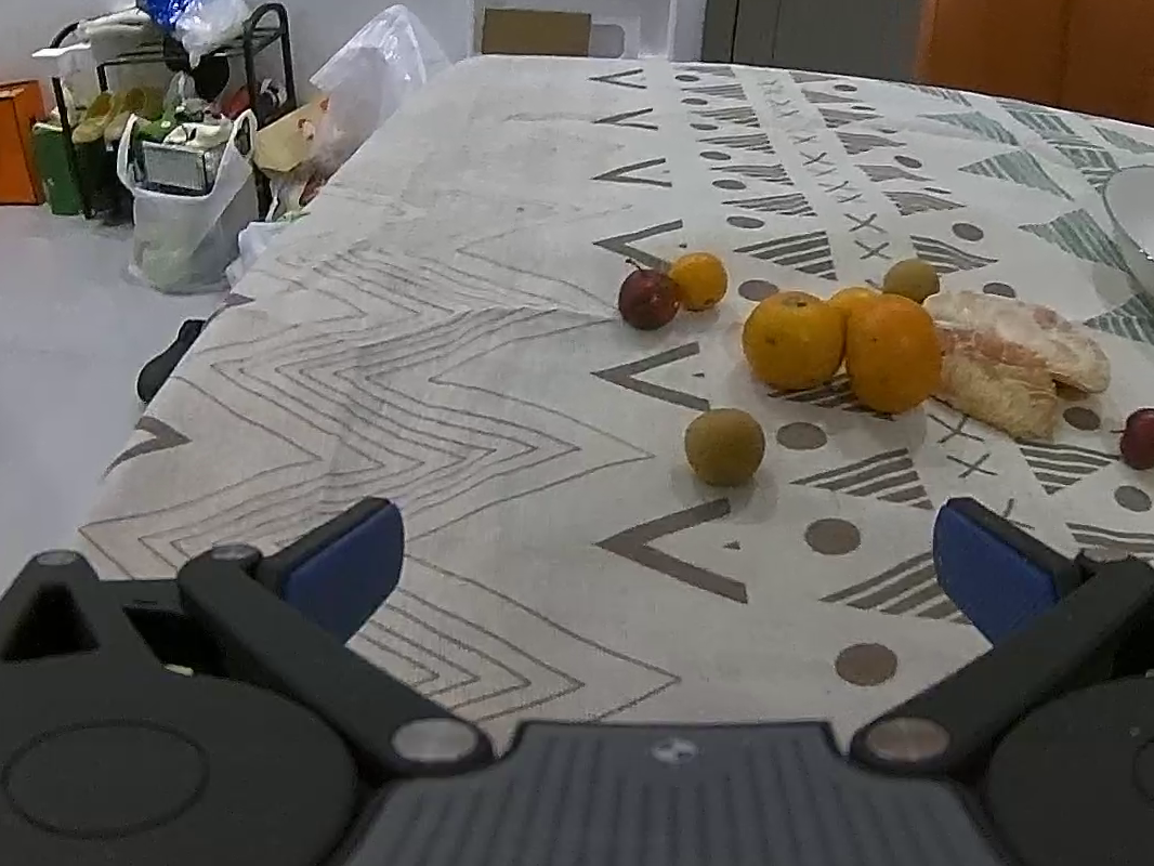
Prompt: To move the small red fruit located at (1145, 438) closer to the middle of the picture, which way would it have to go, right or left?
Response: left

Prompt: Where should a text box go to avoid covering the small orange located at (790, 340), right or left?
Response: left

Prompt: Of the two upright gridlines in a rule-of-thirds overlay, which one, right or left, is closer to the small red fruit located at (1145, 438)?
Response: right

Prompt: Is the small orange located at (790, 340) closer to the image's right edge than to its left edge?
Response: yes

